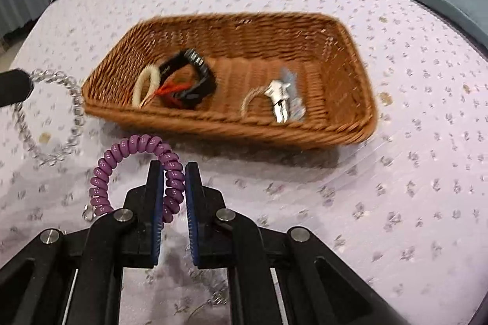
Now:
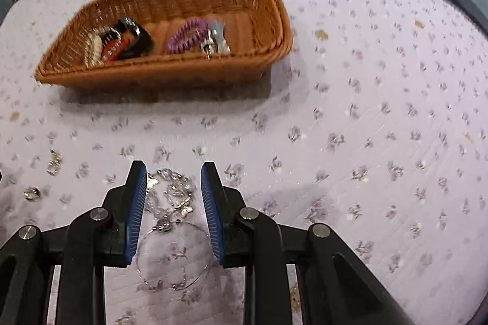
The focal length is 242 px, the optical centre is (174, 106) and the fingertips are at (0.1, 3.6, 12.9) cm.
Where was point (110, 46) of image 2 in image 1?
[167, 80]
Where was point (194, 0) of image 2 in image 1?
[261, 41]
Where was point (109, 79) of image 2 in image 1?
[167, 126]
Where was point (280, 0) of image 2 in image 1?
[361, 63]
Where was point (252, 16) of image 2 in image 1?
[320, 69]
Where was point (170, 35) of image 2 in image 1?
[235, 79]
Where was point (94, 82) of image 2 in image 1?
[148, 124]
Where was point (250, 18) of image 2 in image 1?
[319, 71]
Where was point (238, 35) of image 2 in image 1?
[308, 91]
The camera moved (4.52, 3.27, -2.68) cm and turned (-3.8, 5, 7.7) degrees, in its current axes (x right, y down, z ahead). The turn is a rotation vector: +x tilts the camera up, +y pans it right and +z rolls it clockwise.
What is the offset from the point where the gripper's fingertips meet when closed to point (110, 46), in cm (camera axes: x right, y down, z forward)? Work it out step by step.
Match in image 1: (167, 80)
Lens distortion: too large to triangulate
Depth by eye ≈ 27.8 cm
Right of the camera ≈ -7.7 cm
Down from the camera ≈ -7.3 cm
Offset = (right, down, depth) − fingertips = (-7.7, -7.3, 27.8) − (0.1, 3.6, 12.9) = (-7.8, -10.9, 14.9) cm
Between the fingers? no
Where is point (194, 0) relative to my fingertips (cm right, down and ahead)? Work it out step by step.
Match in image 1: (261, 41)
Lens distortion: too large to triangulate
Depth by eye ≈ 31.7 cm
Right of the camera ≈ 2.9 cm
Down from the camera ≈ -15.0 cm
Offset = (right, down, depth) − fingertips = (2.9, -15.0, 31.7) − (0.1, 3.6, 12.9) = (2.8, -18.6, 18.8) cm
Between the fingers? no
